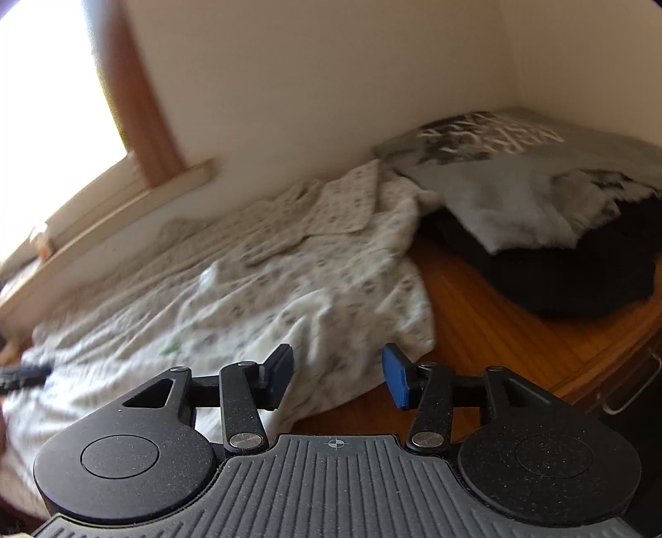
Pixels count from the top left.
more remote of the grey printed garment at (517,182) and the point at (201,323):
The point at (201,323).
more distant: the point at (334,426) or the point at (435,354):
The point at (435,354).
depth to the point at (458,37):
407 millimeters.
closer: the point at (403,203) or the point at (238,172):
The point at (403,203).
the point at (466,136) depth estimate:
348 millimeters.
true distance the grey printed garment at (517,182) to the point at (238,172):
366 millimeters.
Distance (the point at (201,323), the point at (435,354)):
203 millimeters.
